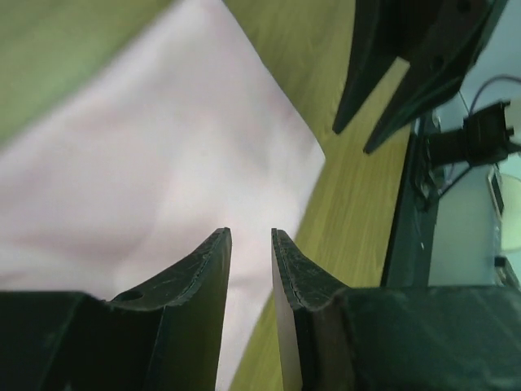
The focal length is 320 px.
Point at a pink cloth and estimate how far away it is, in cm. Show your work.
Pixel: (183, 142)
Endpoints: (47, 115), (296, 230)
Size in the image = √((296 − 47)² + (230 − 115)²) = 274 px
True size ≈ 22.2 cm
Distance from the camera = focal length × true size ÷ size in the image = 320 × 22.2 ÷ 274 = 25.9 cm
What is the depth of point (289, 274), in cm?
9.0
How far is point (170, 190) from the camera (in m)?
0.23
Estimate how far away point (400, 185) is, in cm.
51.0
